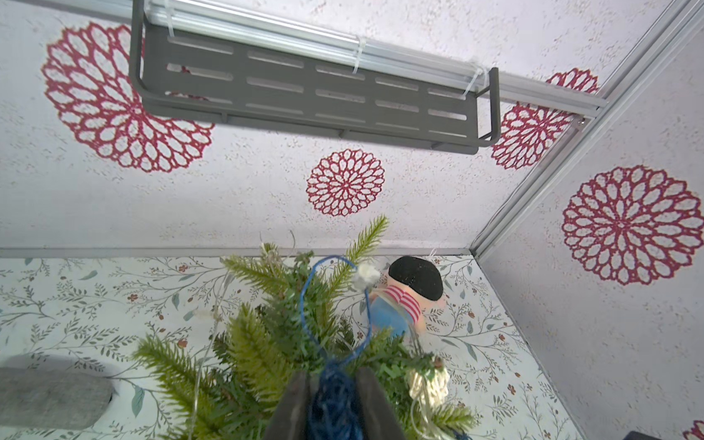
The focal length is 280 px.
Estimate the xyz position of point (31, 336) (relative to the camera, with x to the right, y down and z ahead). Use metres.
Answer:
(-0.493, 0.169, 0.402)

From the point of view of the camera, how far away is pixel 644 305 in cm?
53.3

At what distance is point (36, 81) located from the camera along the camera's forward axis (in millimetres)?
354

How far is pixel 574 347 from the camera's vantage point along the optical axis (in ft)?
2.094

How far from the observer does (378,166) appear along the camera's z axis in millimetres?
557

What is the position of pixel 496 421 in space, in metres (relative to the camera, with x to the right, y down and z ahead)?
(0.258, 0.337, 0.507)

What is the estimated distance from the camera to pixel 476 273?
2.428 ft

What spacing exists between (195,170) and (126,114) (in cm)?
12.2

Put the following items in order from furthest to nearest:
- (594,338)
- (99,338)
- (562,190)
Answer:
(562,190)
(594,338)
(99,338)

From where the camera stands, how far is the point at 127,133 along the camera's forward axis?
1.390 ft

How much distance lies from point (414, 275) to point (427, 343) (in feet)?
0.428

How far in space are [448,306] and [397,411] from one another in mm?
624

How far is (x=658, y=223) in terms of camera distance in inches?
20.41

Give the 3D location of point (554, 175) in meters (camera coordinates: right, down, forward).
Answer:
(0.461, -0.094, 0.663)

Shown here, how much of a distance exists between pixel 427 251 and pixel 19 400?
76.6cm

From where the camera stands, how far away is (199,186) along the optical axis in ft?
1.684

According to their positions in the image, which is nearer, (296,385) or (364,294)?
(296,385)

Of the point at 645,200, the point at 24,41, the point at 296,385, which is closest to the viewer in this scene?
the point at 296,385

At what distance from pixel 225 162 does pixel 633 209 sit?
75.8 cm

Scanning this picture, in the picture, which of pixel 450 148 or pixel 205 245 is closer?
pixel 450 148

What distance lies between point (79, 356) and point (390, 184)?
0.593 metres

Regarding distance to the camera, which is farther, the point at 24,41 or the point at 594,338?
the point at 594,338

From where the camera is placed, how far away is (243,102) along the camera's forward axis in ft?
1.103
